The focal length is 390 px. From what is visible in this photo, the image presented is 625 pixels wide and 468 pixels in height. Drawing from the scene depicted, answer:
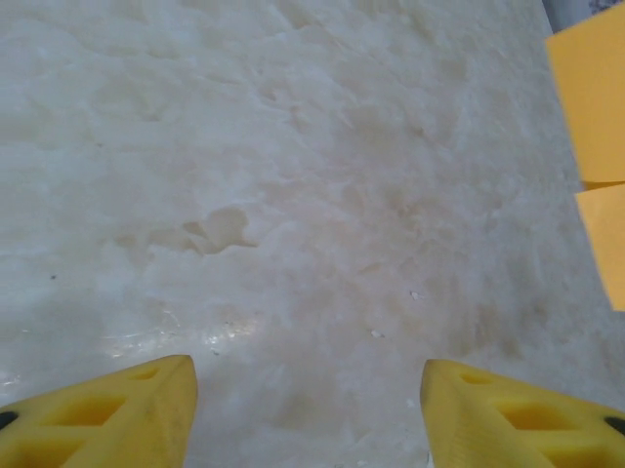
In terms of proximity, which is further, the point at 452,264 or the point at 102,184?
the point at 452,264

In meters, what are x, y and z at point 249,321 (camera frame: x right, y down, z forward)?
(-0.033, 0.049, 0.224)

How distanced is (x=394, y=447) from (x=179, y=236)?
0.637 feet

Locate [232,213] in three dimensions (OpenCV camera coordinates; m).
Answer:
(-0.045, -0.015, 0.236)

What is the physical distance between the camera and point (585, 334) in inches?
16.40

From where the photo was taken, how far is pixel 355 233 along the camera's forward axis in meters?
0.283

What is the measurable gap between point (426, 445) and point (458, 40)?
41.7 cm

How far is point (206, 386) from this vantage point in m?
0.202

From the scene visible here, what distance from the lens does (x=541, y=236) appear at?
421 millimetres

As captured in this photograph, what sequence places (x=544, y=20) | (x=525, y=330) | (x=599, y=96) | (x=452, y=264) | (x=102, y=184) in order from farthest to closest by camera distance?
(x=544, y=20)
(x=525, y=330)
(x=452, y=264)
(x=599, y=96)
(x=102, y=184)

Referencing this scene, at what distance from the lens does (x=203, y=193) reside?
22.9cm

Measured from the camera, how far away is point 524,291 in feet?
1.236

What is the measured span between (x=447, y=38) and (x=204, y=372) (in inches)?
16.70

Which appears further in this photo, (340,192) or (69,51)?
(340,192)

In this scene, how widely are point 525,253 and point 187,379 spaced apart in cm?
39.9

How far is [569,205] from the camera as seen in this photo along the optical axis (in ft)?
1.565

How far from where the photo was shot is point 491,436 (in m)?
0.061
